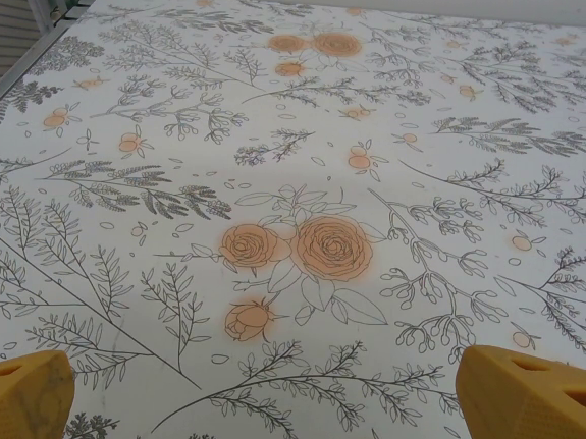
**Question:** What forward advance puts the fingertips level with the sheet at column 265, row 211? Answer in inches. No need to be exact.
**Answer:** around 5 in

